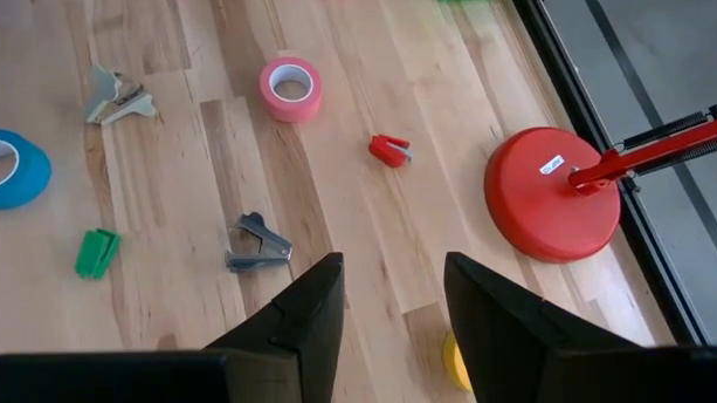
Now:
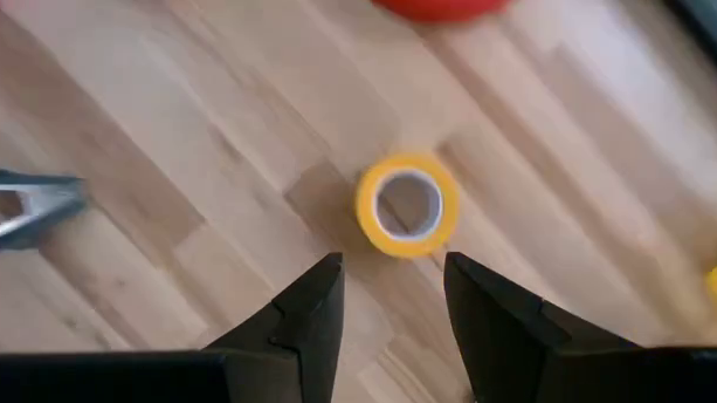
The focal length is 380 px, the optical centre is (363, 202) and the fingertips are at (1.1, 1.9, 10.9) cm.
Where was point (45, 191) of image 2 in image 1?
[275, 247]
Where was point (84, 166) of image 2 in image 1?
[295, 240]
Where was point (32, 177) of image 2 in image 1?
[274, 236]
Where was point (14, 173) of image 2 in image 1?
[267, 229]
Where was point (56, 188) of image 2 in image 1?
[282, 248]
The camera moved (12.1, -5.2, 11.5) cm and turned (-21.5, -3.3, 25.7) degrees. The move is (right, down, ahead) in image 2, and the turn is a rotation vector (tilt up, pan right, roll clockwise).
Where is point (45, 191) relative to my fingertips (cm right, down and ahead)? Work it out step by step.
Match in image 1: (275, 247)
Lens distortion: small
Corrected for the turn = (275, 247) rotated by (21.5, 3.3, -25.7) degrees = (293, 137)
Parallax in x = 293 - 45 = 248 px
Pixels from centre = 293 - 363 = -70 px
Depth = (focal length * move right - pixels from centre * move ahead) / parallax = (380 * 12.1 - (-70) * 11.5) / 248 = (4598 - (-805)) / 248 = 5403 / 248 = 21.8 cm
Right of the camera ~ -18.6 cm
Down from the camera ~ -0.6 cm
Offset = (right, down, depth) - fingertips = (-18.6, -0.6, 21.8) - (1.1, 1.9, 10.9) = (-19.7, -2.5, 10.9) cm
Between the fingers? no
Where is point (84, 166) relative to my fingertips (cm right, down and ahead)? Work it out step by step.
Match in image 1: (295, 240)
Lens distortion: small
Corrected for the turn = (295, 240) rotated by (21.5, 3.3, -25.7) degrees = (307, 122)
Parallax in x = 307 - 84 = 223 px
Pixels from centre = 307 - 363 = -56 px
Depth = (focal length * move right - pixels from centre * move ahead) / parallax = (380 * 12.1 - (-56) * 11.5) / 223 = (4598 - (-644)) / 223 = 5242 / 223 = 23.5 cm
Right of the camera ~ -17.5 cm
Down from the camera ~ -2.2 cm
Offset = (right, down, depth) - fingertips = (-17.5, -2.2, 23.5) - (1.1, 1.9, 10.9) = (-18.6, -4.1, 12.6) cm
Between the fingers? no
